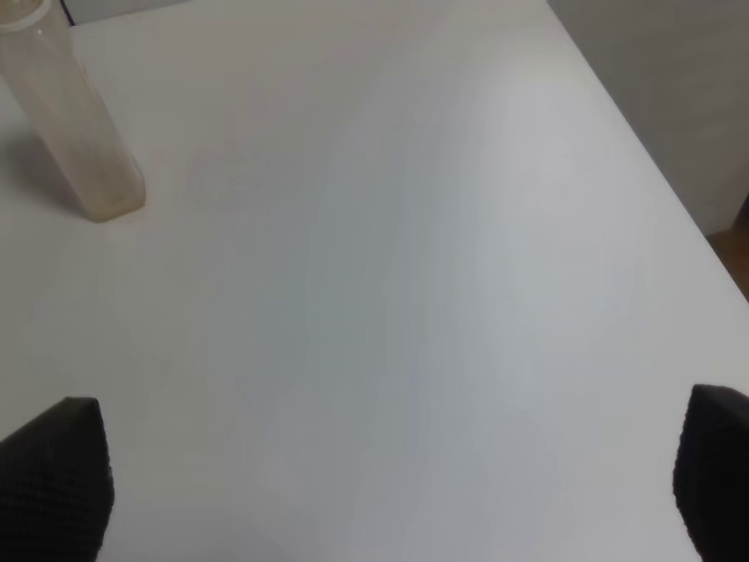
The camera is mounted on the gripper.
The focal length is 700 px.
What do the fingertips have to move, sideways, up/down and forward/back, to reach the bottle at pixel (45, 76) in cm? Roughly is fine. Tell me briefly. You'd move 19 centimetres left, 3 centimetres up and 32 centimetres forward.
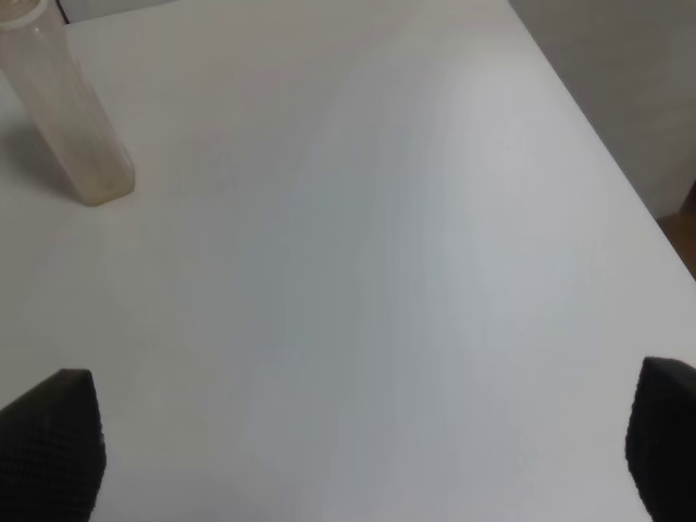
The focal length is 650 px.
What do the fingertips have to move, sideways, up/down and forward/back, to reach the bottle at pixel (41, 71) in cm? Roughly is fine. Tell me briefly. You'd move 19 centimetres left, 3 centimetres up and 32 centimetres forward.
